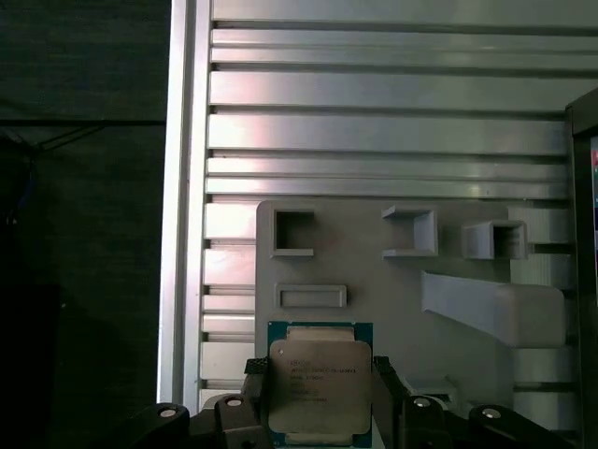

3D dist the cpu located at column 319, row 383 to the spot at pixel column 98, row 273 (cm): 117.9
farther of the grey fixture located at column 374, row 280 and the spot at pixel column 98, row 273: spot at pixel column 98, row 273
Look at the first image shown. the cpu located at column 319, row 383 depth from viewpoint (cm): 15.1
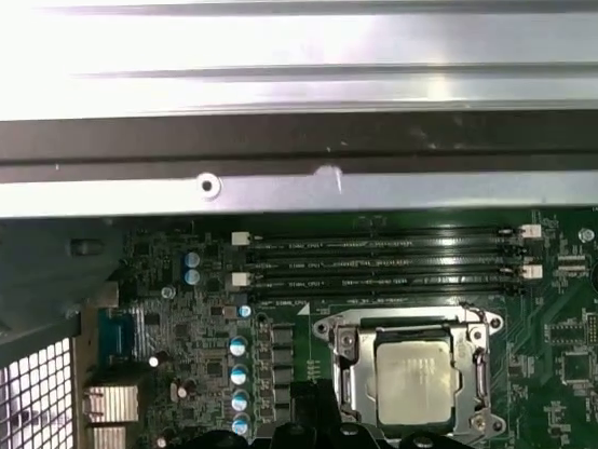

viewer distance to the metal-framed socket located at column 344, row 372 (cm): 22.3
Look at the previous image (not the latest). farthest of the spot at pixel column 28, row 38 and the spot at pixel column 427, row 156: spot at pixel column 28, row 38
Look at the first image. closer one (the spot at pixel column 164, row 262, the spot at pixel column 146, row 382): spot at pixel column 164, row 262
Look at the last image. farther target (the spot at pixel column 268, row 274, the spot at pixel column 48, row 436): spot at pixel column 268, row 274
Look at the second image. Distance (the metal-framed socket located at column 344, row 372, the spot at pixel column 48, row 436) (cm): 13.8
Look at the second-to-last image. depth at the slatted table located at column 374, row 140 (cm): 32.9
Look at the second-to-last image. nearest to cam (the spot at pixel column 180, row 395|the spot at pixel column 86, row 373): spot at pixel column 180, row 395
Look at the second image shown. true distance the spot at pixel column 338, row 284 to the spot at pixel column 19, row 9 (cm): 24.6
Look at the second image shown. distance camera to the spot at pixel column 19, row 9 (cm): 24.9
